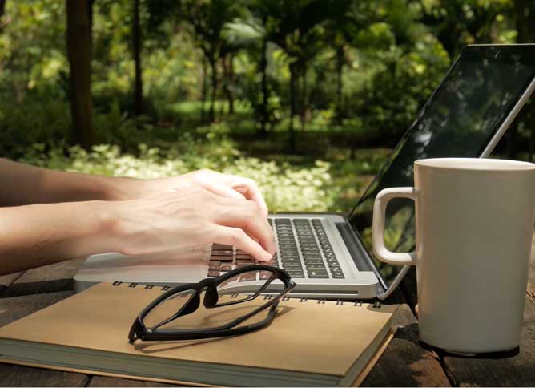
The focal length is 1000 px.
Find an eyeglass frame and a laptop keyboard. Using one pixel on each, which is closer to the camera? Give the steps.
Eyeglass frame: pixel (211, 303), depth ≈ 74.0 cm
Laptop keyboard: pixel (290, 253), depth ≈ 92.6 cm
Comparison: 74.0 < 92.6
Closer: eyeglass frame
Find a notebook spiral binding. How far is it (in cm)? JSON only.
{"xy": [265, 297], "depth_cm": 77.5}
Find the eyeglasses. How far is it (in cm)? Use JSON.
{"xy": [213, 300], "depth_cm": 73.9}
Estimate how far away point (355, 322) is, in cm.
71.9
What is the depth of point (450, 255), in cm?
71.0
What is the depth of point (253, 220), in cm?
88.7
